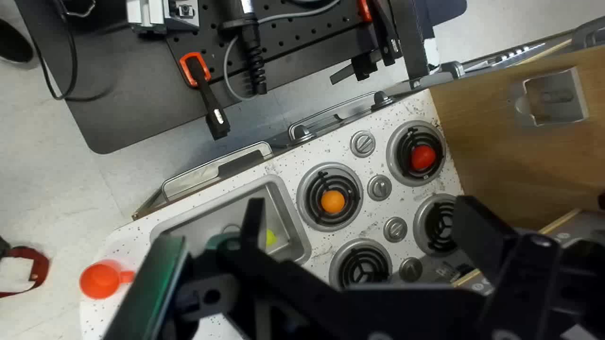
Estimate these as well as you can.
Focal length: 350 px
With the gripper opened to 3 cm, will the orange ball at pixel (332, 199) fit between the fingers? (yes/no)
No.
How much distance separates the camera from the orange ball at pixel (332, 199), in cm?
61.3 cm.
The orange cup is how far from the camera, in cm?
54.5 cm.
